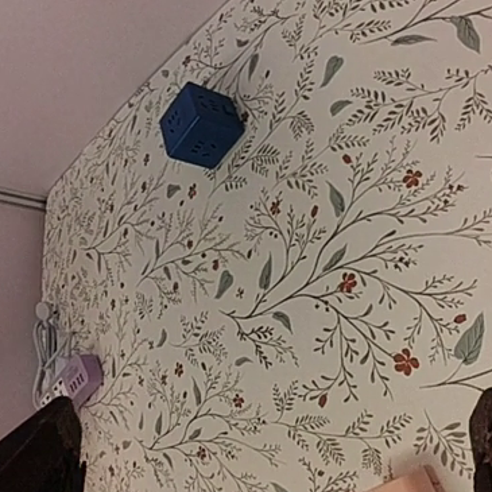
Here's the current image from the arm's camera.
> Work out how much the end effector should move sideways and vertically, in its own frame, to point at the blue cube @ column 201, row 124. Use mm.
left by 65 mm and down by 39 mm
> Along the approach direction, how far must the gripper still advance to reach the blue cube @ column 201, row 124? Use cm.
36.0 cm
